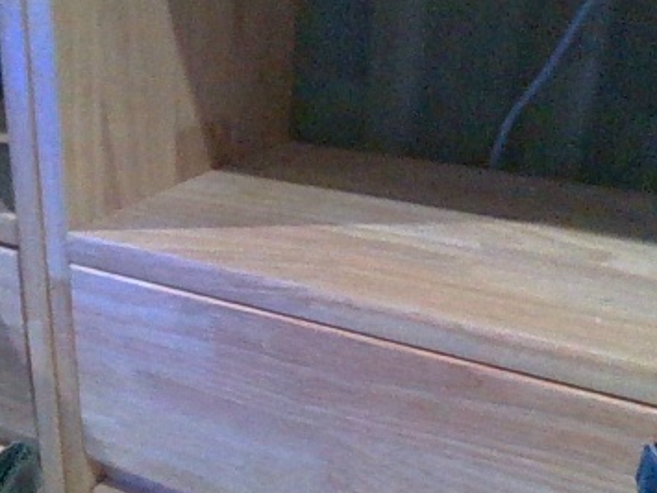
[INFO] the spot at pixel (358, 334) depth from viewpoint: 0.344 m.
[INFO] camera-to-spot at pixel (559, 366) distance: 0.310 m.
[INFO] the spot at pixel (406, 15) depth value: 0.687 m.
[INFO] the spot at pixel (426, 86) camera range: 0.698 m.
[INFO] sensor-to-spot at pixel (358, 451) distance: 0.360 m.
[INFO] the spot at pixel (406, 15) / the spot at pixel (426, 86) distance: 0.065 m.
